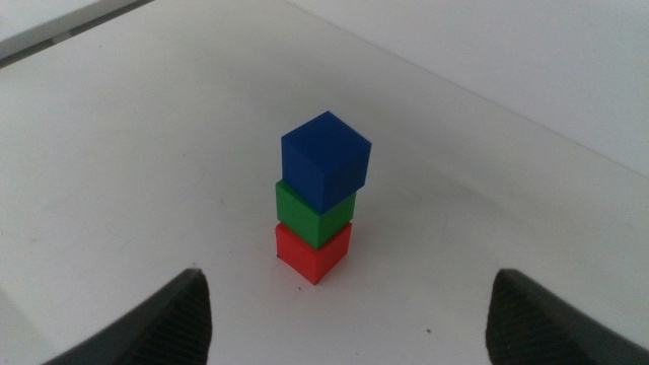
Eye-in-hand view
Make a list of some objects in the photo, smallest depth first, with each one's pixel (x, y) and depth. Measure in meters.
blue cube: [325, 160]; 0.323 m
green cube: [315, 228]; 0.368 m
red cube: [311, 264]; 0.407 m

